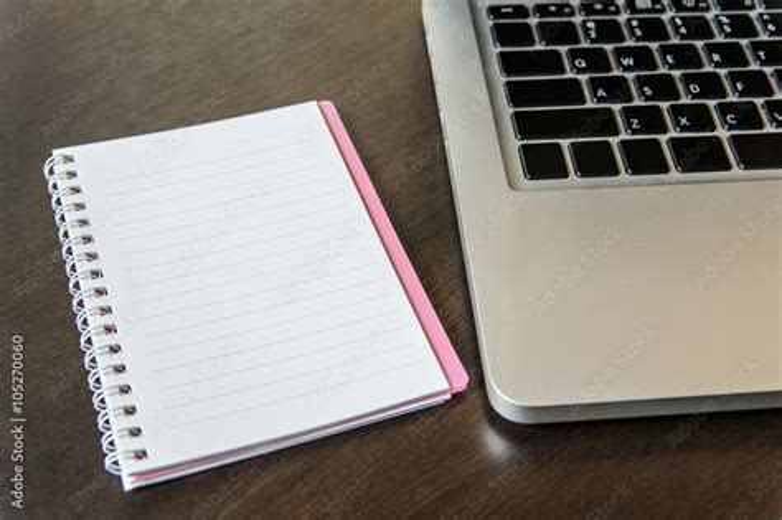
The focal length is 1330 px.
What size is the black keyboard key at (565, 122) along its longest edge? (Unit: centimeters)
4.1
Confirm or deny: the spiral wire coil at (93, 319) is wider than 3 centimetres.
no
